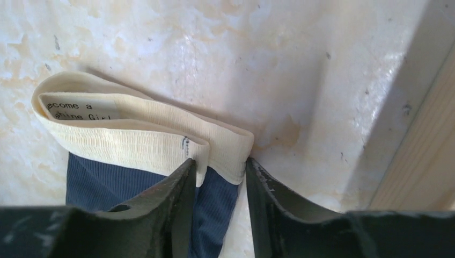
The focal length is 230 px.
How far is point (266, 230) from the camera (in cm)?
7.6
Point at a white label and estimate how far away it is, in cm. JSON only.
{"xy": [68, 107], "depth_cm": 15.3}
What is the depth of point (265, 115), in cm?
13.4
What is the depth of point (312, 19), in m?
0.11
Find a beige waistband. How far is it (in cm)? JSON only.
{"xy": [125, 130], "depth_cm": 14.3}
